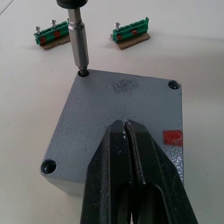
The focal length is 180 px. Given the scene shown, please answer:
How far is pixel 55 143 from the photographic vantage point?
96mm

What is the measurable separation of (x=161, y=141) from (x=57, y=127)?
0.186 feet

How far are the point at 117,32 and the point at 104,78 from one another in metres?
0.116

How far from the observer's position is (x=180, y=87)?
0.119 metres

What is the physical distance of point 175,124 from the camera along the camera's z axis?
10.4 centimetres

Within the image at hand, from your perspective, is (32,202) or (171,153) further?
(32,202)

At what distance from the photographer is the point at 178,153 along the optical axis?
92mm

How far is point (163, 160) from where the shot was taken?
0.068 meters

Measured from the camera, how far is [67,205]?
0.429 ft

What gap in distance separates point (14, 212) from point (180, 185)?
123mm

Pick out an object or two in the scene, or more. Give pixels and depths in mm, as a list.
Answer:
- shallow square grey plastic lid (115, 107): 109 mm

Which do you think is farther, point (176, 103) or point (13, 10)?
point (13, 10)

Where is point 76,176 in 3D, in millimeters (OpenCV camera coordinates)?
(-17, 31, 89)

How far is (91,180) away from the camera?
0.207 ft

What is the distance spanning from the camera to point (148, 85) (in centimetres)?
11.8

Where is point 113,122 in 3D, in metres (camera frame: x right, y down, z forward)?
(0.001, 0.006, 0.103)

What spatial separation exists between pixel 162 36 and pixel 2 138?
214 mm

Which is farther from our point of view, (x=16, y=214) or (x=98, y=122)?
(x=16, y=214)
